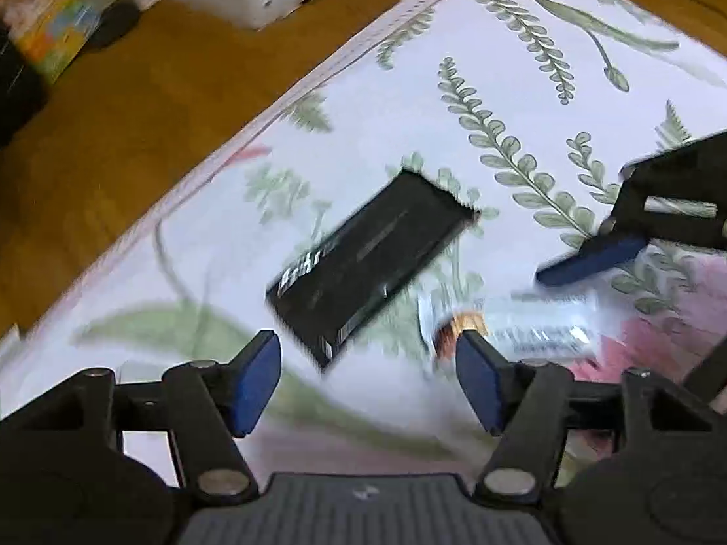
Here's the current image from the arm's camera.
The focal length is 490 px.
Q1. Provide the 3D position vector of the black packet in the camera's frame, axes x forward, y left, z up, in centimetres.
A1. 27.0, 1.3, -3.3

